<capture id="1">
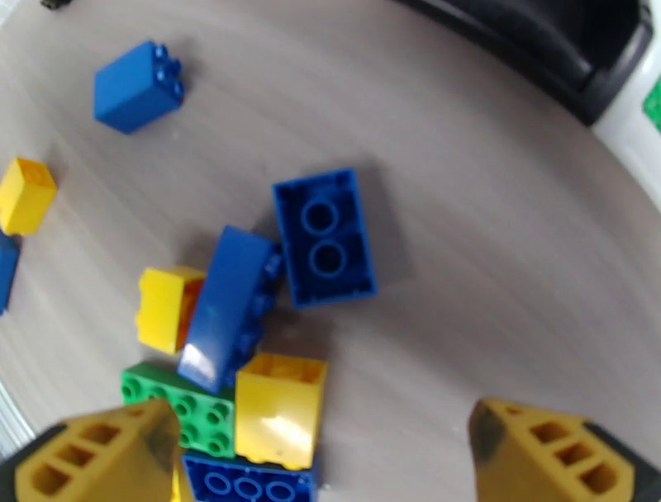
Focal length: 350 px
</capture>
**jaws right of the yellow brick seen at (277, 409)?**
yes

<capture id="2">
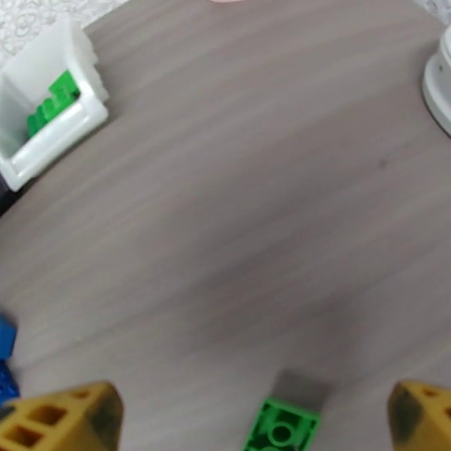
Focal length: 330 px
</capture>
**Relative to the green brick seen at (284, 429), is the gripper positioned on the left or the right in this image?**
left

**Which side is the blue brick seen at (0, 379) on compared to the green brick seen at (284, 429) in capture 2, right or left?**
left

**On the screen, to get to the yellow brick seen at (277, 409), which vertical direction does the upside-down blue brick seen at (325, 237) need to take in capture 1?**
down

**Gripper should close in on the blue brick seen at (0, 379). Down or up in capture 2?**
down

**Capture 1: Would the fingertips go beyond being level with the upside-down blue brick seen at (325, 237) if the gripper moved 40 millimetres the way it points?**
no

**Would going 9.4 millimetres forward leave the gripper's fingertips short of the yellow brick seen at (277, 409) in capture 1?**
yes

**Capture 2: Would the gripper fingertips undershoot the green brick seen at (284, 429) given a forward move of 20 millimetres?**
yes

